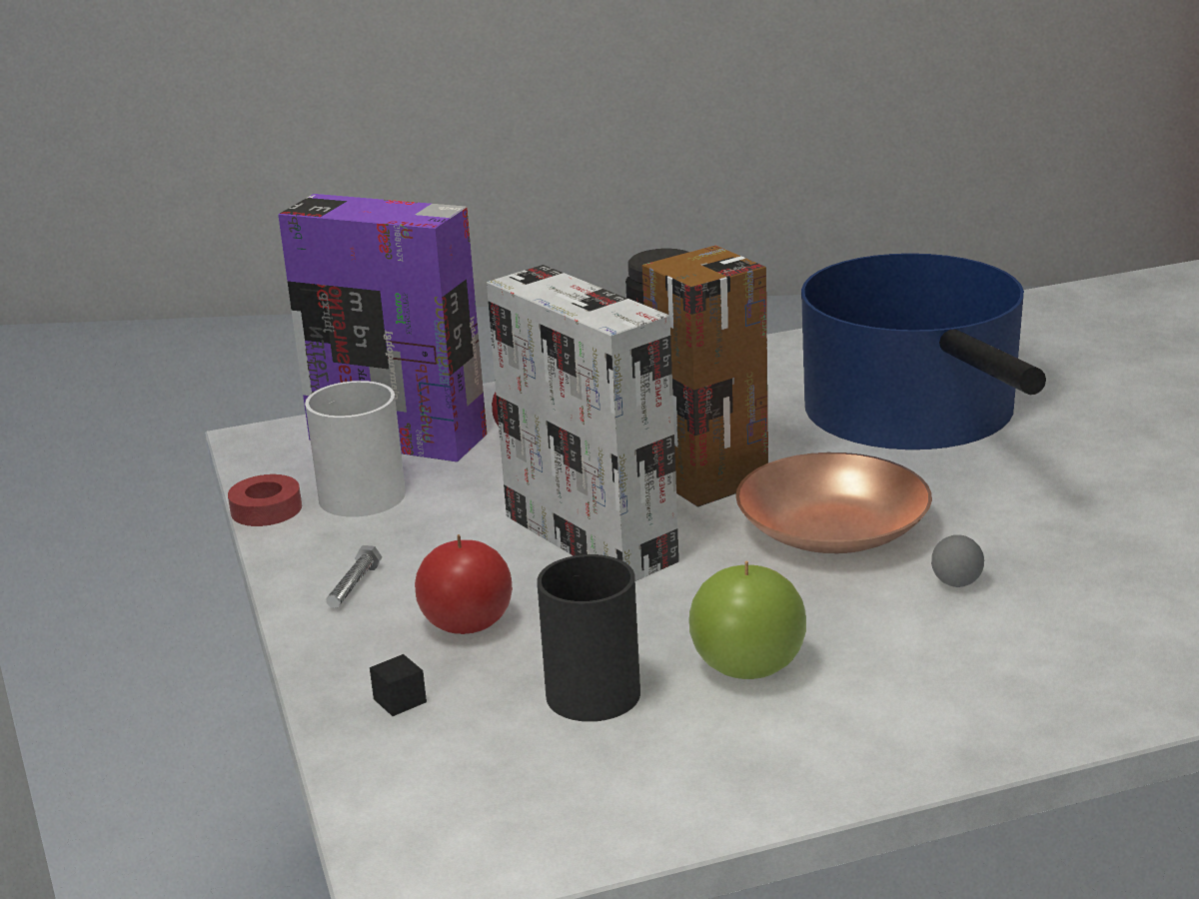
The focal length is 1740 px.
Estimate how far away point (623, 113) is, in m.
3.80
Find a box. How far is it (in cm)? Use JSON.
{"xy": [714, 367], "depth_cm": 143.0}
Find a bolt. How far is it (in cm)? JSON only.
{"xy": [355, 573], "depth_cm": 137.5}
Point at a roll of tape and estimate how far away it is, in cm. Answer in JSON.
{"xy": [265, 499], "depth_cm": 148.7}
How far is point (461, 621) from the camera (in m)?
1.28
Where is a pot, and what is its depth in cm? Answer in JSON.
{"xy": [913, 367], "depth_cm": 151.5}
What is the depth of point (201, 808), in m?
2.35
